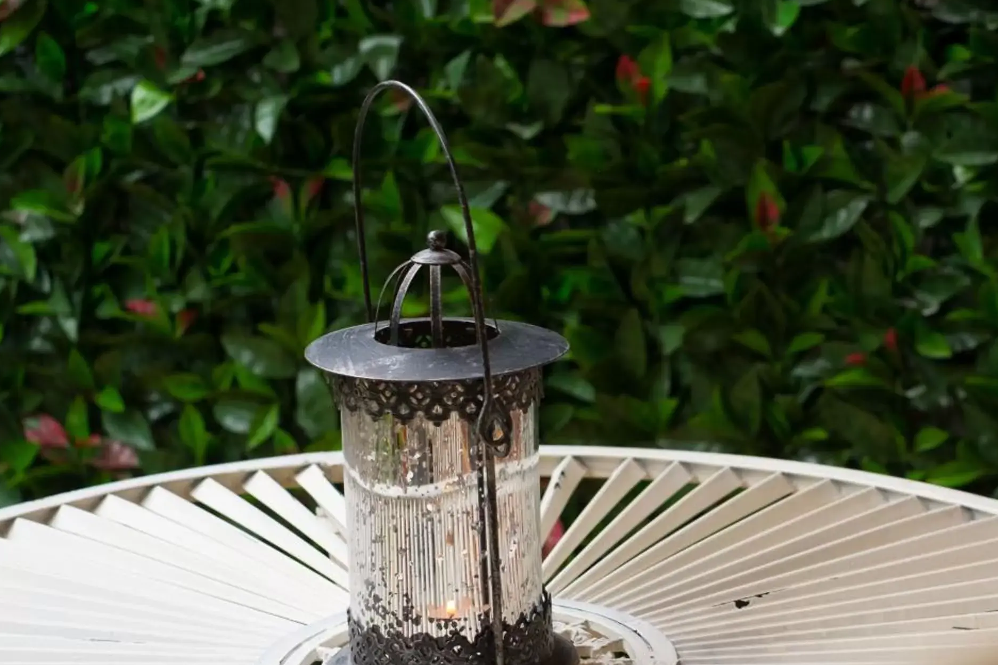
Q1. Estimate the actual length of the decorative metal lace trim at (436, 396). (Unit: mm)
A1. 93

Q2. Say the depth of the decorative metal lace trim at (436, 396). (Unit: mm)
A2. 1062

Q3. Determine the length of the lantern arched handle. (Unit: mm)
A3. 173

